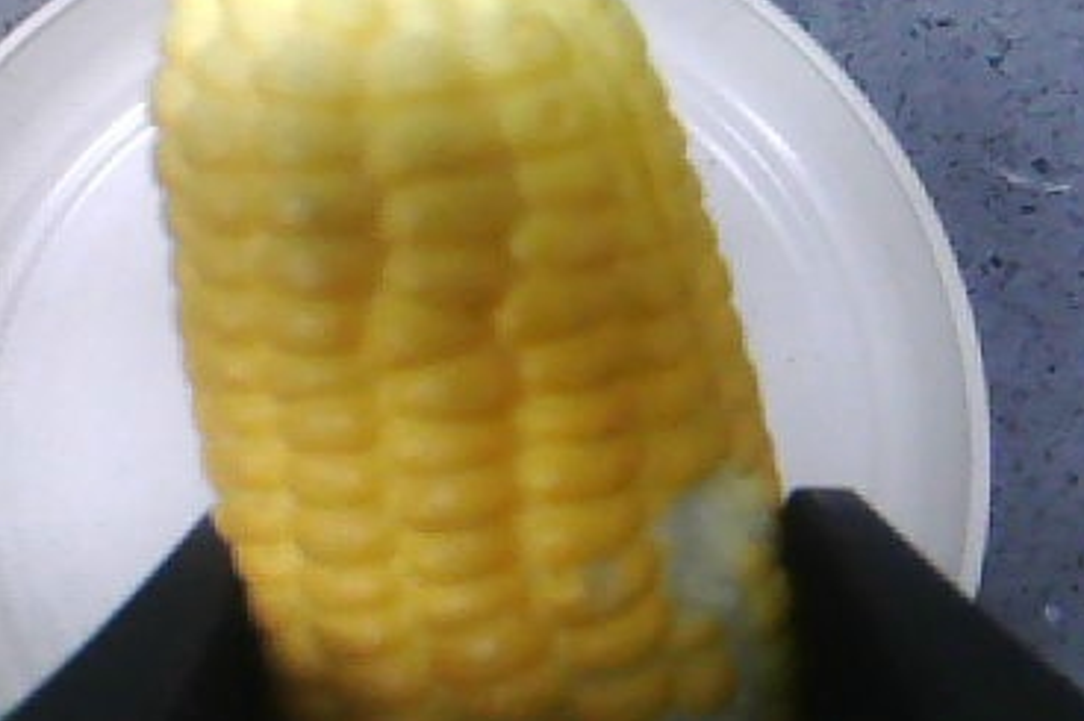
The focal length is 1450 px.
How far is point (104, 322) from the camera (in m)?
0.258
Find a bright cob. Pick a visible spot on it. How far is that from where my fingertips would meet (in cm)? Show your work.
Where the fingertips would meet: at (527, 590), depth ≈ 12.0 cm
Bright cob: at (490, 466), depth ≈ 9.4 cm
Forward = object depth - fingertip depth = 9.4 - 12.0 = -2.6 cm
Right of the fingertips ≈ -0.2 cm
Down from the fingertips ≈ -1.5 cm
Straight-line distance = √(forward² + right² + down²) = √((-2.6)² + (-0.2)² + (-1.5)²) = 3.0 cm
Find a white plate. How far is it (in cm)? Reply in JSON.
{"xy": [1, 484], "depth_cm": 25.1}
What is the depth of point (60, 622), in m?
0.245
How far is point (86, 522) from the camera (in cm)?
25.0
